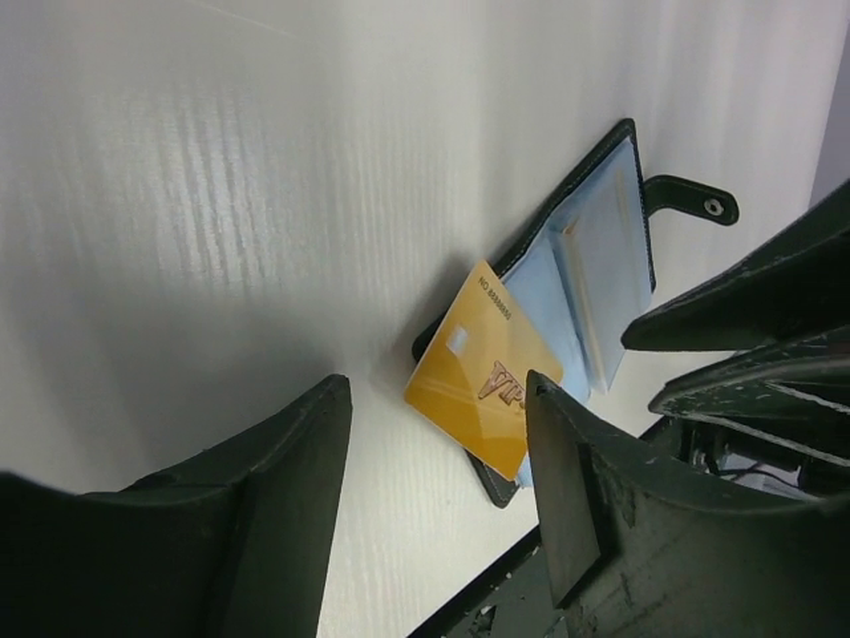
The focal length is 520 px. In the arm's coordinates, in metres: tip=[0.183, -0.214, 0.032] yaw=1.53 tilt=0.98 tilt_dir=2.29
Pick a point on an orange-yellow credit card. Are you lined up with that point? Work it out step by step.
Orange-yellow credit card: at (494, 383)
Spot straight below the gripper: (387, 369)
Gap right in the image ~ 0.044 m
Gap up in the image ~ -0.014 m
Image right, in the arm's axes = (cos(yaw), sin(yaw)) = (cos(1.53), sin(1.53)) = (0.041, 0.999)
Image up, in the arm's axes = (-sin(yaw), cos(yaw)) = (-0.999, 0.041)
Move = gap right * image right + gap up * image up = 0.044 * (0.041, 0.999) + (-0.014) * (-0.999, 0.041) = (0.016, 0.043) m
Goal = tip + move = (0.183, -0.214) + (0.016, 0.043) = (0.199, -0.171) m
Length of the move = sqrt(0.016**2 + 0.043**2) = 0.046 m
Lined up (within 0.02 m)? 0.046 >= 0.02, so no
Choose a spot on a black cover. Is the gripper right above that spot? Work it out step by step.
Black cover: at (538, 229)
Spot straight below the gripper: (387, 369)
Gap right in the image ~ 0.072 m
Gap up in the image ~ 0.039 m
Image right, in the arm's axes = (cos(yaw), sin(yaw)) = (cos(1.53), sin(1.53)) = (0.041, 0.999)
Image up, in the arm's axes = (-sin(yaw), cos(yaw)) = (-0.999, 0.041)
Move = gap right * image right + gap up * image up = 0.072 * (0.041, 0.999) + 0.039 * (-0.999, 0.041) = (-0.036, 0.074) m
Goal = tip + move = (0.183, -0.214) + (-0.036, 0.074) = (0.147, -0.140) m
Length of the move = sqrt((-0.036)**2 + 0.074**2) = 0.082 m
Lined up (within 0.02 m)? 0.082 >= 0.02, so no
